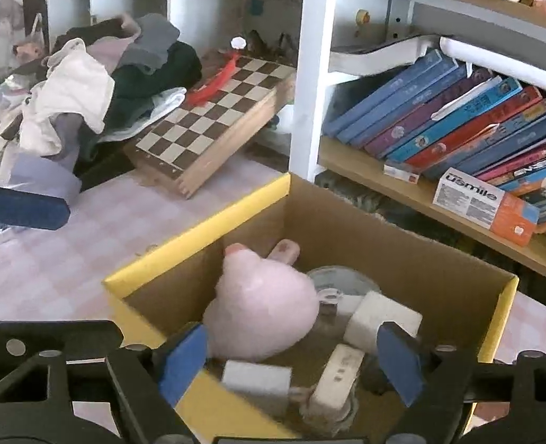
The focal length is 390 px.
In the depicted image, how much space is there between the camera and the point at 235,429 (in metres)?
0.21

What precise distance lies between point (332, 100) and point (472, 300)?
406 mm

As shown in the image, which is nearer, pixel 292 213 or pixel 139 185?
pixel 292 213

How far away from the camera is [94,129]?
1.764 feet

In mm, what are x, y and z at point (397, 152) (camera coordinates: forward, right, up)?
(573, 188, 107)

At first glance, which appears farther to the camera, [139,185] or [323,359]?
[139,185]

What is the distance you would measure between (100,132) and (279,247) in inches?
13.38

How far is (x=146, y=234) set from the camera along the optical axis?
0.48 m

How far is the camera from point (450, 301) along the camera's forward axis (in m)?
0.32

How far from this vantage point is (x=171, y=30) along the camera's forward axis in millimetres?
682

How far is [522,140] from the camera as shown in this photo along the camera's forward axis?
0.44m

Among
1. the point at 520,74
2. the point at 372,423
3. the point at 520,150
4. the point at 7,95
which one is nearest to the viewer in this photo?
the point at 372,423

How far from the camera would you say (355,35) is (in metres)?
0.61

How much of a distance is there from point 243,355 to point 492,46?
61.8cm

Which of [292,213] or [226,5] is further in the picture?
[226,5]

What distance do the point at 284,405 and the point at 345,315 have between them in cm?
8.9

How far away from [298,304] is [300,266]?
13.9 centimetres

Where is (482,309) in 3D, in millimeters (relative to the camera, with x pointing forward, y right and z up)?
(299, 179, -74)

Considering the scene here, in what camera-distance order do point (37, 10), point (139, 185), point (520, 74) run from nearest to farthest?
1. point (520, 74)
2. point (139, 185)
3. point (37, 10)

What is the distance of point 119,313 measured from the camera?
9.68 inches

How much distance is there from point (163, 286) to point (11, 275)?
25.5cm

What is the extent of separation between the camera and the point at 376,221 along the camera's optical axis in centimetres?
34.1

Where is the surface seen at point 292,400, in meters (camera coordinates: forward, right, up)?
(0.276, 0.014, -0.134)
